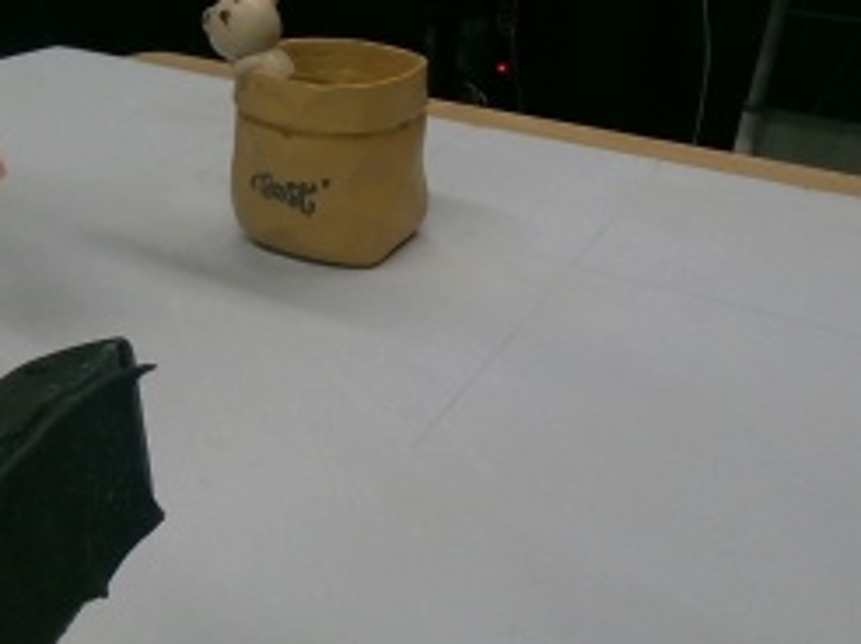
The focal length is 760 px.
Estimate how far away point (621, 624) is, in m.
0.177
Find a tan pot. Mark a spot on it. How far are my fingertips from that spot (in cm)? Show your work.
Where the fingertips would meet: pixel (513, 401), depth ≈ 11.2 cm
Tan pot: pixel (327, 131), depth ≈ 28.5 cm
Forward = object depth − fingertip depth = 28.5 − 11.2 = 17.3 cm
Right of the fingertips ≈ -5.6 cm
Down from the fingertips ≈ -8.9 cm
Straight-line distance = √(forward² + right² + down²) = √(17.3² + (-5.6)² + (-8.9)²) = 20.2 cm
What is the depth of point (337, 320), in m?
0.286
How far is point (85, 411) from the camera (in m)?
0.074
